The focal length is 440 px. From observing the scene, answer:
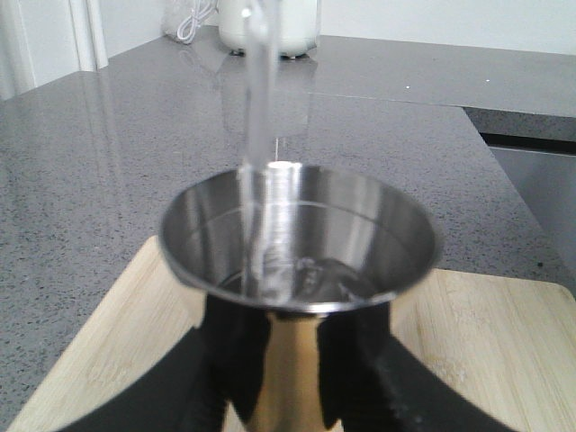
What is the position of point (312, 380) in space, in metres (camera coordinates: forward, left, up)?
(0.065, -0.004, -0.027)

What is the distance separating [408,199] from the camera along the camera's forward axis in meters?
0.081

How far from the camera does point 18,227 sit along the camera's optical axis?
0.338 m

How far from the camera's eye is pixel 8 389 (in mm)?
217

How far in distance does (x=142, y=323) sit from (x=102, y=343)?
2.1 cm

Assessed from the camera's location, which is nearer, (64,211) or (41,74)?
(64,211)

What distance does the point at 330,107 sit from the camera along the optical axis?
65.3 centimetres

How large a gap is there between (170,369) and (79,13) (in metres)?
0.767

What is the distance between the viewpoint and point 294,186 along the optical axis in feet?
0.305

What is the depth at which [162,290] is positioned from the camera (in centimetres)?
26.2

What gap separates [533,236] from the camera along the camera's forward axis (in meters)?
0.373

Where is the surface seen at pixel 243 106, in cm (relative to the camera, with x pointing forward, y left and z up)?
(63.1, 6.4, 13.0)

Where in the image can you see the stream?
[259,108]

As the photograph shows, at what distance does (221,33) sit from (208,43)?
0.329ft

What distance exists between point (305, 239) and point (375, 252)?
0.016m

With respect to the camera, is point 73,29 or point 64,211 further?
point 73,29

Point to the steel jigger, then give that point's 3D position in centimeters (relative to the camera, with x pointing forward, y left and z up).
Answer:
(301,238), at (9.6, -0.3, -0.9)

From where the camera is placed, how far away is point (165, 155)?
0.469 meters

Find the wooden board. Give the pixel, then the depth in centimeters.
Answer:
[486,334], 24.8 centimeters

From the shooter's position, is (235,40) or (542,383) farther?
(235,40)
